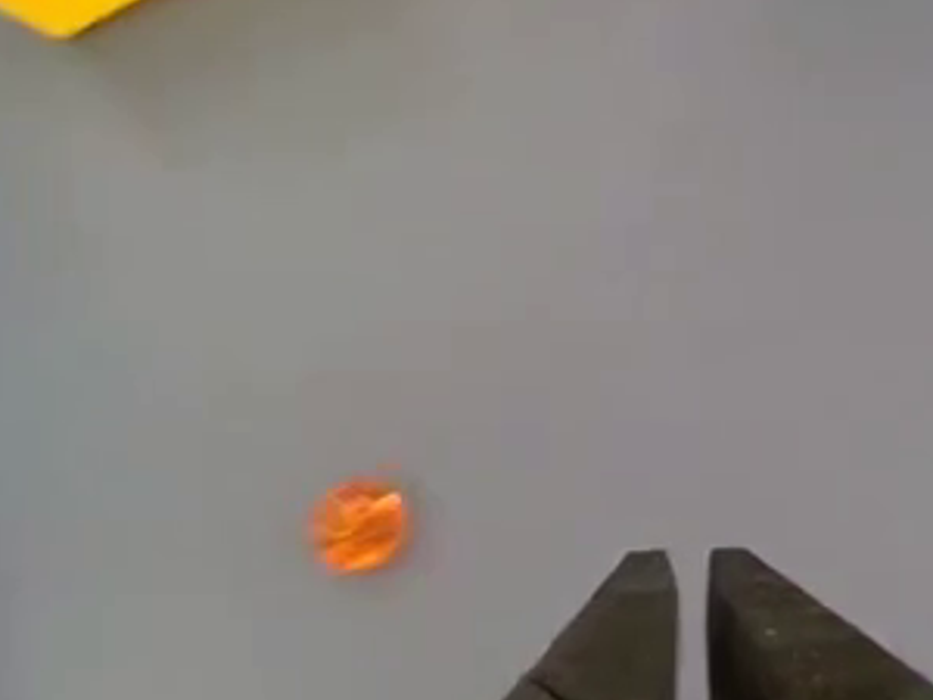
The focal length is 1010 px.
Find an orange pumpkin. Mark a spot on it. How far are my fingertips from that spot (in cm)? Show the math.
Where the fingertips would meet: pixel (695, 603), depth: about 10.9 cm
Orange pumpkin: pixel (359, 524), depth: about 26.5 cm
Forward = object depth - fingertip depth = 26.5 - 10.9 = 15.6 cm
Right of the fingertips: about -7.3 cm
Down from the fingertips: about 0.6 cm
Total distance = sqrt(forward^2 + right^2 + down^2) = sqrt(15.6^2 + (-7.3)^2 + 0.6^2) = 17.2 cm
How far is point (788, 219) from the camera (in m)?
0.267
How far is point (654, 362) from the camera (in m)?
0.265
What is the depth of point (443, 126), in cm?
30.1
